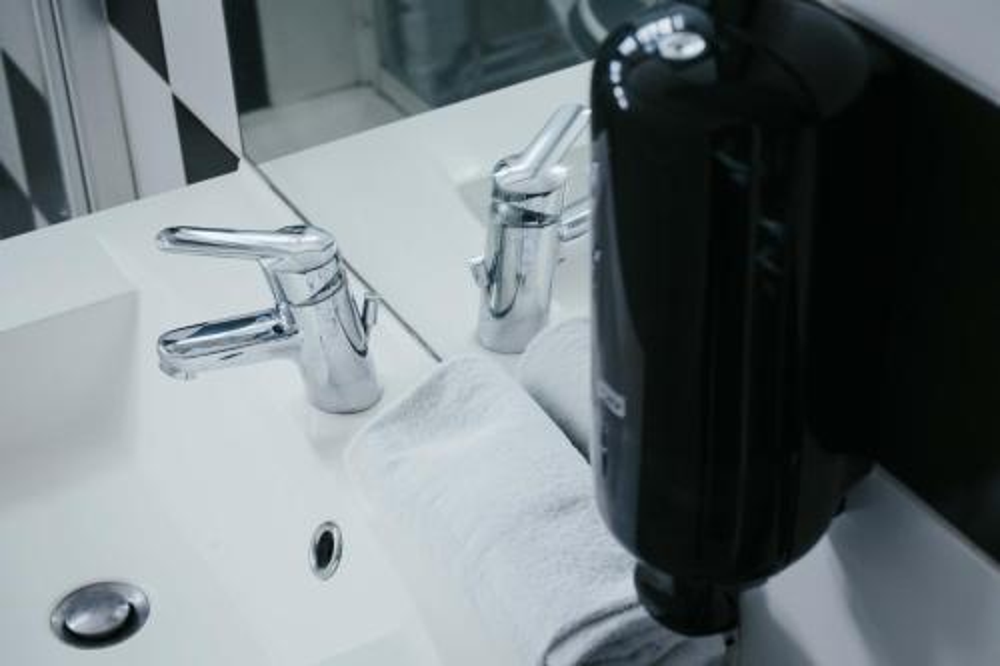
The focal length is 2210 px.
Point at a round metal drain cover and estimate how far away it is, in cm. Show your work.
Position in the image: (101, 615)
Endpoints: (53, 627), (149, 603)
Apparent span = sqrt((149 - 53)^2 + (627 - 603)^2) = 99 px
True span: about 6.1 cm
Depth = focal length * true span / apparent span = 2210 * 6.1 / 99 = 136.2 cm
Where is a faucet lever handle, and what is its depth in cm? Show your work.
Position in the image: (255, 245)
Endpoints: (157, 239), (337, 251)
Apparent span = sqrt((337 - 157)^2 + (251 - 239)^2) = 180 px
True span: about 10.3 cm
Depth = focal length * true span / apparent span = 2210 * 10.3 / 180 = 126.5 cm
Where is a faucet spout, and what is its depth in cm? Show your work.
Position in the image: (227, 343)
Endpoints: (161, 357), (297, 331)
Apparent span = sqrt((297 - 161)^2 + (357 - 331)^2) = 138 px
True span: about 8.1 cm
Depth = focal length * true span / apparent span = 2210 * 8.1 / 138 = 129.7 cm
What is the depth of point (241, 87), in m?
1.584
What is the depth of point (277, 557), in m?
1.307
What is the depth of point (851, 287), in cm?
93.3
